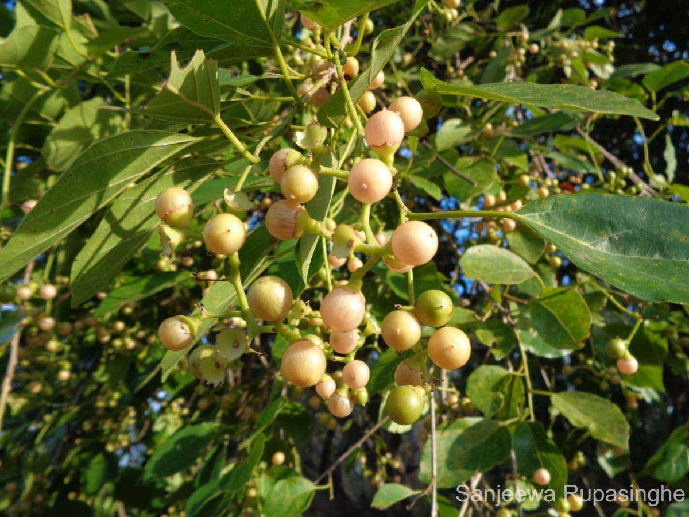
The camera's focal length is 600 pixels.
| distance from camera to the green leaf seen at (545, 97) | 0.169m |
| the green stem seen at (234, 139) distance from the green leaf seen at (545, 97) | 0.091m |
| the green stem seen at (234, 139) camera distance | 0.181m |
| distance camera to point (682, 213) | 0.161m |
